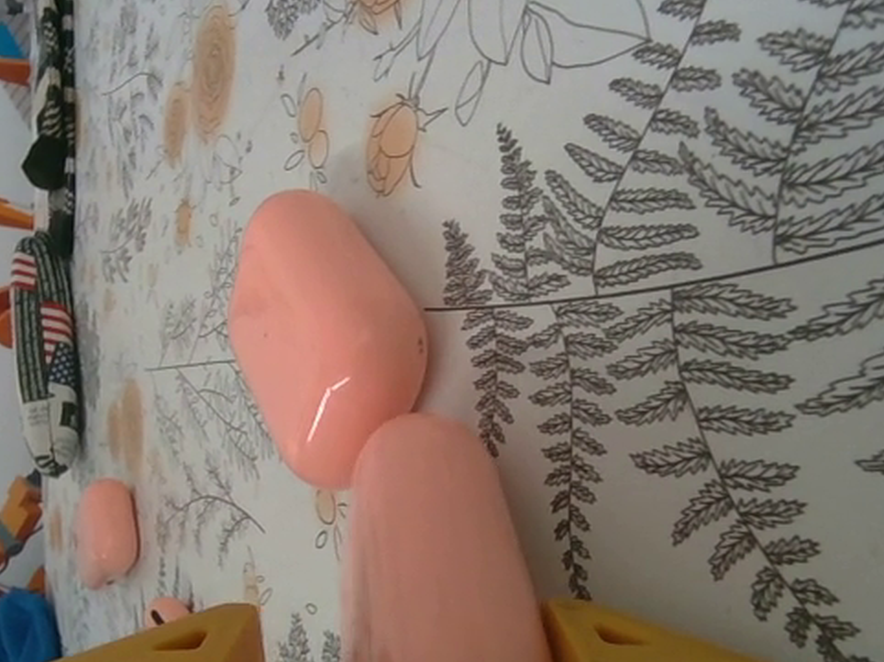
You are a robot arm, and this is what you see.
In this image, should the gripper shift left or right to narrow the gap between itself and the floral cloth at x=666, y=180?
Right.
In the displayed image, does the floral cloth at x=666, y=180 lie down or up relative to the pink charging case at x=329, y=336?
Up.
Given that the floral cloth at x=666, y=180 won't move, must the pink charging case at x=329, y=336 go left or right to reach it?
Right.
